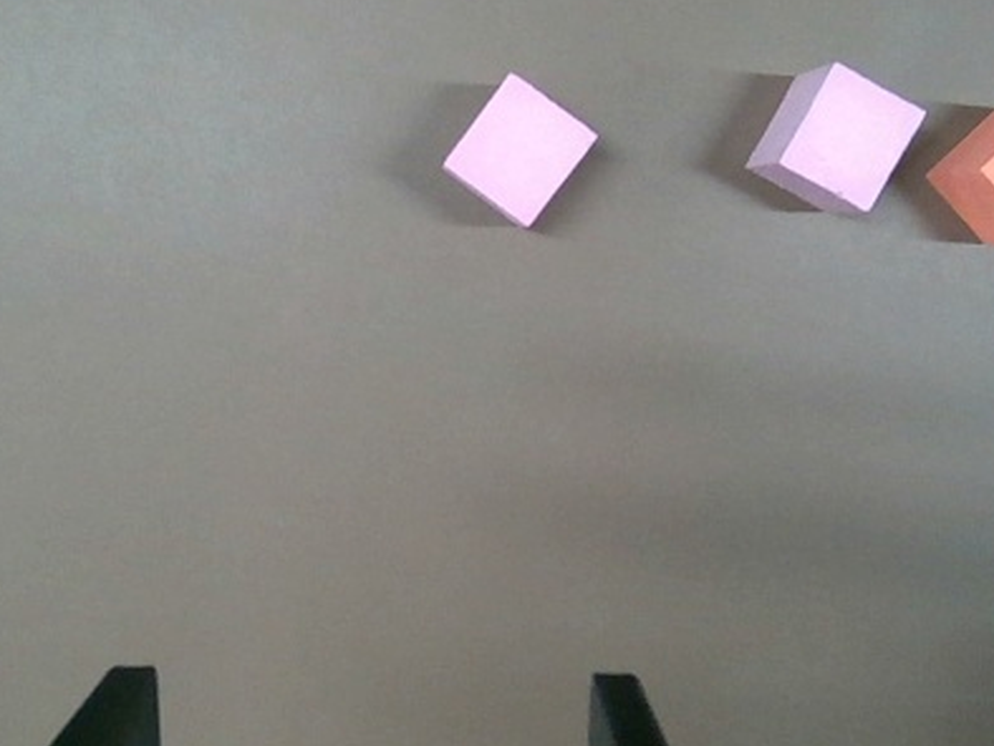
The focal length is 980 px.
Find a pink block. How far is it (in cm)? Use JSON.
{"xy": [518, 149], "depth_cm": 54.0}
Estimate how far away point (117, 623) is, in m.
0.642
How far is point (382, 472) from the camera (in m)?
0.629
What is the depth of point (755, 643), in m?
0.651
